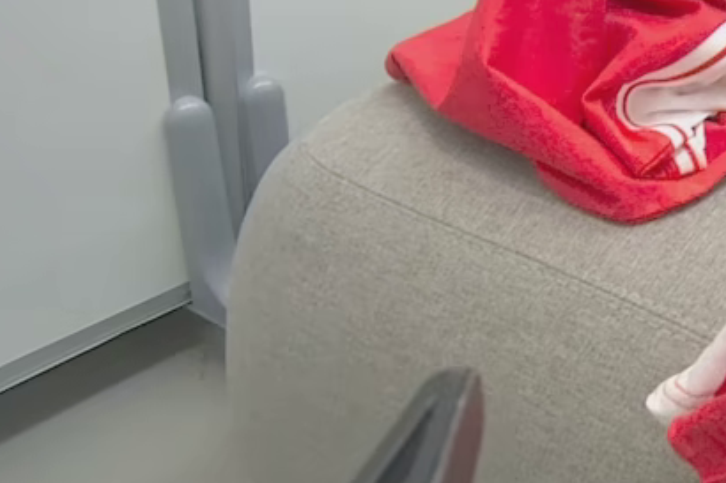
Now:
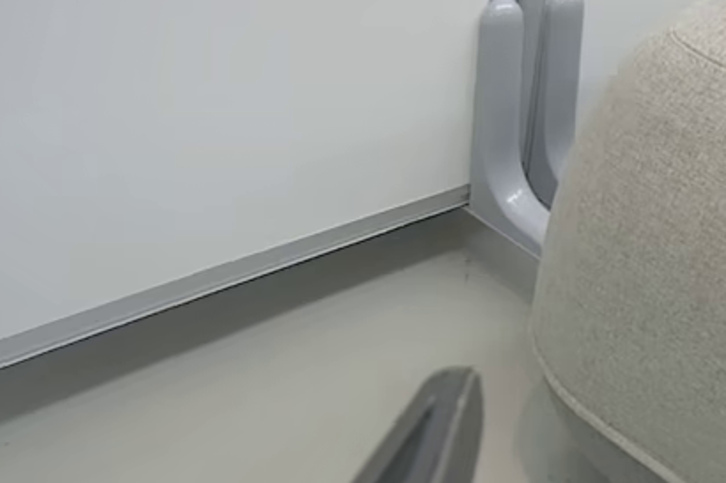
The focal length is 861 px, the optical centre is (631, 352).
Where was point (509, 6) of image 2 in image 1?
[194, 104]
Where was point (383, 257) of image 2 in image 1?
[111, 366]
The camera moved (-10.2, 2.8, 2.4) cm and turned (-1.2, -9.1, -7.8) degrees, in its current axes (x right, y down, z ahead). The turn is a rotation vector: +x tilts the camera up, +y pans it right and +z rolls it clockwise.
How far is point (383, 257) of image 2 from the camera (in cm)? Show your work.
In image 1: (111, 366)
Lens distortion: too large to triangulate
Depth ~ 76.6 cm
